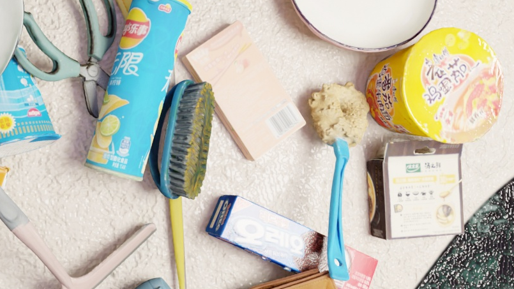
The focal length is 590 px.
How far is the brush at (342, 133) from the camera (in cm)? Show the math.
Opposite edges: (324, 84), (347, 280)
Real size across the line of sight ≈ 23.9 cm
Size in the image = √((347 - 324)² + (280 - 84)²) = 197 px
Depth = focal length · real size / size in the image = 590 · 23.9 / 197 = 71.6 cm
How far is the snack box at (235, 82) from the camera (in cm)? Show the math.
Opposite edges: (209, 38), (278, 143)
Real size across the line of sight ≈ 15.7 cm
Size in the image = √((278 - 209)² + (143 - 38)²) = 126 px
Depth = focal length · real size / size in the image = 590 · 15.7 / 126 = 73.5 cm
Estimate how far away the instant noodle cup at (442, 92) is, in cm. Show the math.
Opposite edges: (365, 85), (503, 85)
Real size across the line of sight ≈ 17.3 cm
Size in the image = 503 - 365 = 138 px
Depth = focal length · real size / size in the image = 590 · 17.3 / 138 = 74.0 cm
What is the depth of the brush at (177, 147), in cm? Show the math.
Opposite edges: (189, 79), (172, 199)
Real size across the line of sight ≈ 14.3 cm
Size in the image = √((189 - 172)² + (199 - 79)²) = 121 px
Depth = focal length · real size / size in the image = 590 · 14.3 / 121 = 69.7 cm
